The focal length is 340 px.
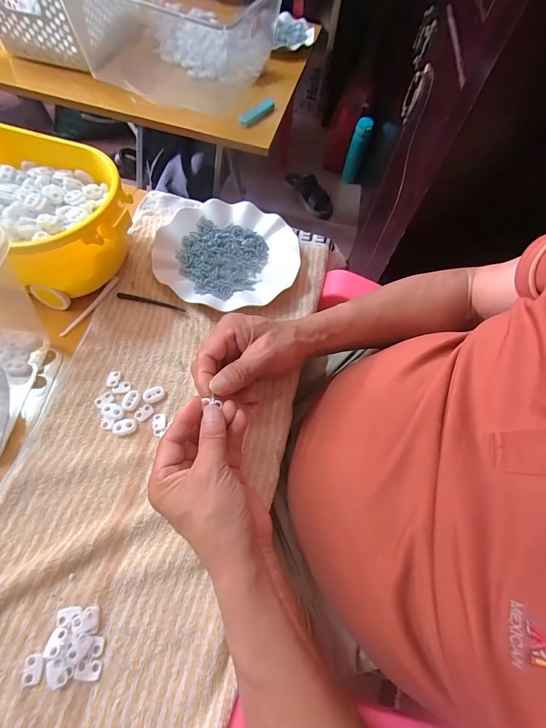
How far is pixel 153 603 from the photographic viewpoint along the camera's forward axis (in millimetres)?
277

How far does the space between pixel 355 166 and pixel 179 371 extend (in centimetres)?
136.3

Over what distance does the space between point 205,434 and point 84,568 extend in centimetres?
15.2

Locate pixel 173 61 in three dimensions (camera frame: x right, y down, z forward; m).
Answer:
(-0.212, -0.643, 0.716)

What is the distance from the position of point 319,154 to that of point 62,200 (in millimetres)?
1465

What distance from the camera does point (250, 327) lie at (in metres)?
0.313

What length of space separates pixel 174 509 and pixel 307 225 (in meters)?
1.247

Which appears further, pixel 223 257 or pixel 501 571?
pixel 223 257

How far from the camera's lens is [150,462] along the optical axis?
0.325m

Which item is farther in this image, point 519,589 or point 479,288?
point 479,288

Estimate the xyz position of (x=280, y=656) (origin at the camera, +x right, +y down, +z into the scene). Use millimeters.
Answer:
(5, 192, 221)

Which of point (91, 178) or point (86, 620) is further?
point (91, 178)

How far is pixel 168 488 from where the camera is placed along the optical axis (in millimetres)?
260

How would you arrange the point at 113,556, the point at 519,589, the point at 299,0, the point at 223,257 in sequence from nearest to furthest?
1. the point at 519,589
2. the point at 113,556
3. the point at 223,257
4. the point at 299,0

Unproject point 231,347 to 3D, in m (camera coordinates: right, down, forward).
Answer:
(-0.039, -0.016, 0.319)

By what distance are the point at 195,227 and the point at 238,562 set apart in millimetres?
403

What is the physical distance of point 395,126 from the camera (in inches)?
50.92

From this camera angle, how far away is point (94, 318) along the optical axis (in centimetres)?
38.8

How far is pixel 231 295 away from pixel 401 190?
378 mm

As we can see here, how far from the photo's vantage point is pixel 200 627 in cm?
27.1

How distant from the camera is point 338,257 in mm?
523

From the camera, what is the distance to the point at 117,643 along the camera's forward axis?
0.263 metres

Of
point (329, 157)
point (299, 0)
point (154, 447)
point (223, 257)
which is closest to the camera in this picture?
point (154, 447)
